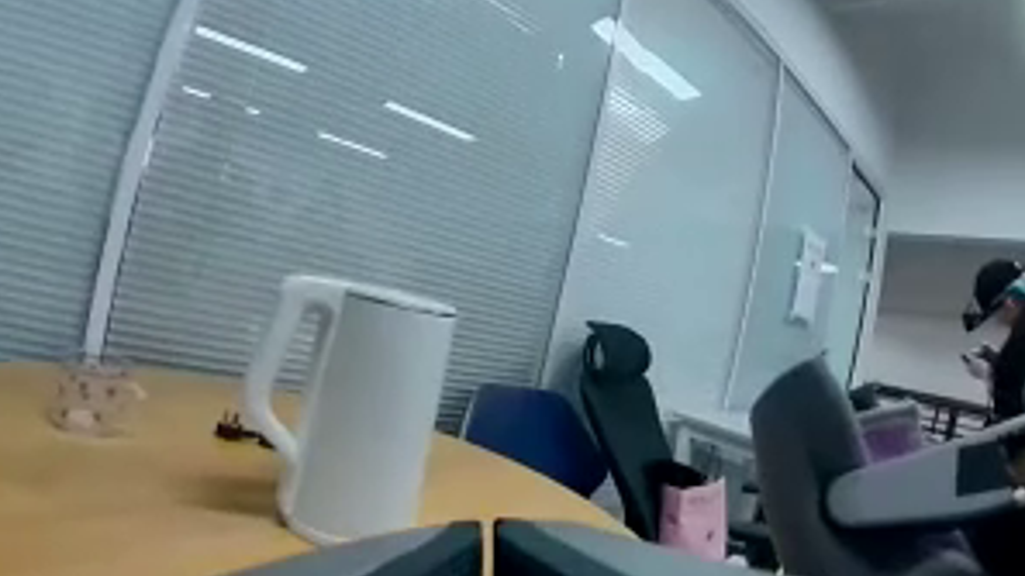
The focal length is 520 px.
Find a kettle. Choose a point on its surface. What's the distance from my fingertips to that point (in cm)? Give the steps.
Where the fingertips would meet: at (539, 512), depth ≈ 11.0 cm
Kettle: at (346, 405), depth ≈ 47.0 cm
Forward = object depth - fingertip depth = 47.0 - 11.0 = 36.0 cm
Right of the fingertips ≈ -15.5 cm
Down from the fingertips ≈ 7.1 cm
Straight-line distance = √(forward² + right² + down²) = √(36.0² + (-15.5)² + 7.1²) = 39.8 cm
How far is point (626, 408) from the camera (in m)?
1.384
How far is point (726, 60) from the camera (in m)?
1.922
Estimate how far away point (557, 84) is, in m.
1.401
